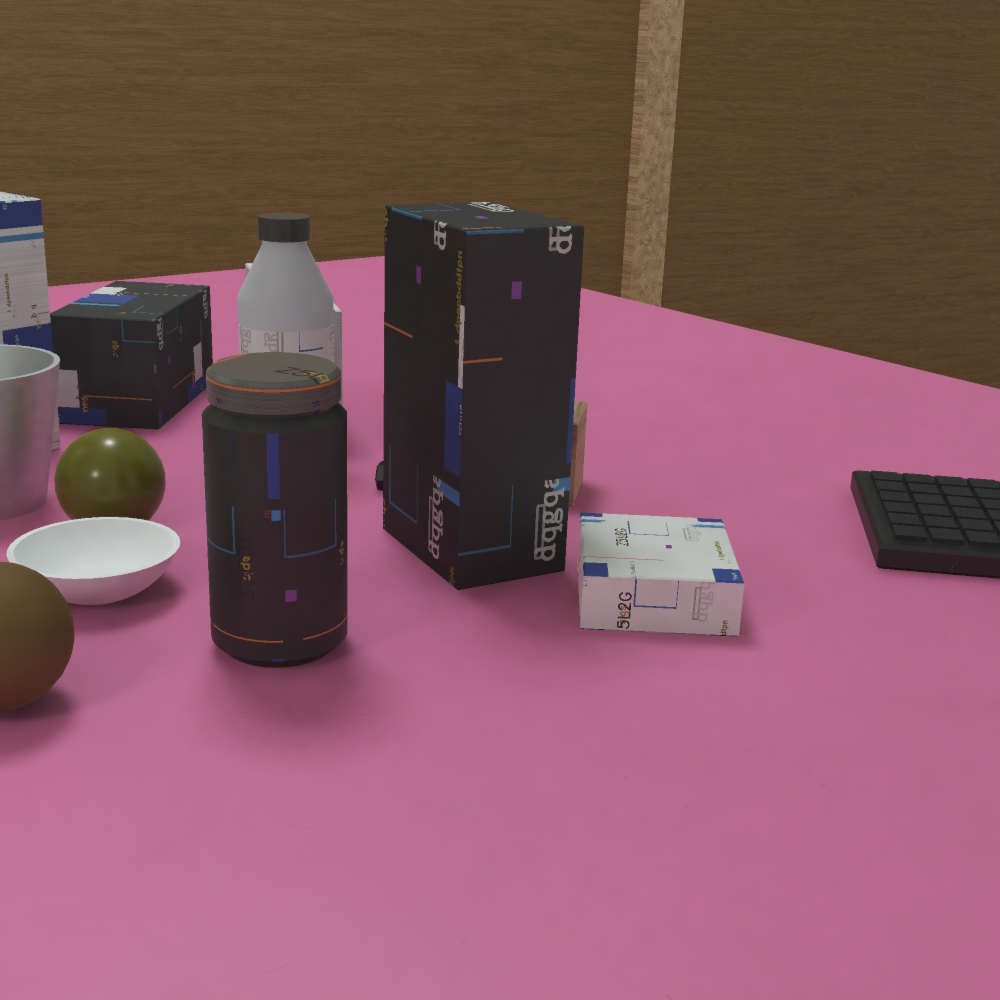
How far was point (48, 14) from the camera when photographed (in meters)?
2.712

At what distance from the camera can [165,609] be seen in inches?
24.22

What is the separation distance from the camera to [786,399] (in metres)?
1.017

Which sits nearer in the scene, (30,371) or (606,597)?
(606,597)

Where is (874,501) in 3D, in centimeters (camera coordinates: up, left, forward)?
(-0.1, -21.5, 75.4)

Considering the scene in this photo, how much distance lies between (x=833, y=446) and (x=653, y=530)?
0.293 m

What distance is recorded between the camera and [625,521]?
0.668 m

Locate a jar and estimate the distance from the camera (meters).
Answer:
(276, 507), 0.533 meters

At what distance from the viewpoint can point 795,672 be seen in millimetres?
577

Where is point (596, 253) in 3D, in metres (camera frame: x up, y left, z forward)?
(0.652, -0.255, 3.472)

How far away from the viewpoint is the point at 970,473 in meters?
0.856

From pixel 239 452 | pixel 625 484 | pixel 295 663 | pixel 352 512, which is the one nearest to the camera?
pixel 239 452

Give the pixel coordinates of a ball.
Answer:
[110,476]

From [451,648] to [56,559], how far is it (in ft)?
0.680

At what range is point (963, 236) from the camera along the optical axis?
4031 millimetres

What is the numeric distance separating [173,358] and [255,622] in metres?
0.402

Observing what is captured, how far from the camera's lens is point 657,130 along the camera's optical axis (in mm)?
3411

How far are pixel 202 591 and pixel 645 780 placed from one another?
25.4 cm
